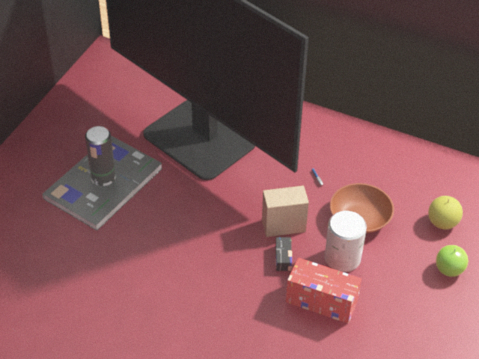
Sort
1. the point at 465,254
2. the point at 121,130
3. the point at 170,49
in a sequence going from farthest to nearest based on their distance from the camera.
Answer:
the point at 121,130
the point at 170,49
the point at 465,254

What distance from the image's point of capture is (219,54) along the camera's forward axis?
1.961 metres

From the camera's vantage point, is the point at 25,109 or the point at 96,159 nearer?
the point at 96,159

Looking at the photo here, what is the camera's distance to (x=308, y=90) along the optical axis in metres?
2.538

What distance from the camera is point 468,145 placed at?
7.962ft

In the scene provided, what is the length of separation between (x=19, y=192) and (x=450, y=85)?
3.394 ft

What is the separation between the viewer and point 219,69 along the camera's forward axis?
1989mm

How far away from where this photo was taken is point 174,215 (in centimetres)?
205.8

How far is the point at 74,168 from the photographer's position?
6.958 feet

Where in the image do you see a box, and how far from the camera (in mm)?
(322, 290), 1840 mm

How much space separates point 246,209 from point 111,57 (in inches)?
23.38

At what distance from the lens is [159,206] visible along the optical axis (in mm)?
2073

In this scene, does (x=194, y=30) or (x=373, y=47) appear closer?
(x=194, y=30)

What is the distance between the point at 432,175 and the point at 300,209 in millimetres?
354

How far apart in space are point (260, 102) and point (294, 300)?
39.7 cm

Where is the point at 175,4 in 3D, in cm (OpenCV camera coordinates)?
(-12.9, -35.5, 197.4)

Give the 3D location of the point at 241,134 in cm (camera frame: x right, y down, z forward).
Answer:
(0.4, -9.4, 206.7)

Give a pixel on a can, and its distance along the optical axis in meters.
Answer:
(100, 155), 2.014 meters

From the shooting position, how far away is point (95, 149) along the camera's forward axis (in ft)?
6.558
